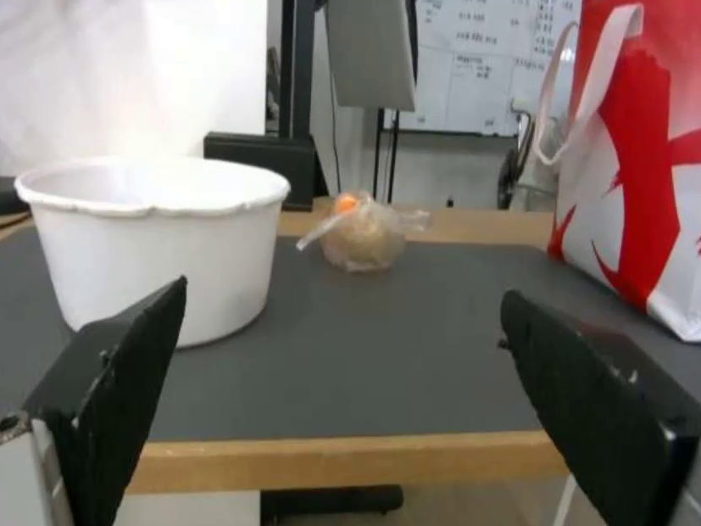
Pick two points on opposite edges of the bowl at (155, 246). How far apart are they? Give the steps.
Physical size ≈ 18.2 cm
Endpoints: (37, 227), (272, 266)
Apparent size = √((272 - 37)² + (266 - 227)²) = 238 px
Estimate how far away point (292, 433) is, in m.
0.263
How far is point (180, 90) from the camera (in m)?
0.801
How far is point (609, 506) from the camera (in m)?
0.084
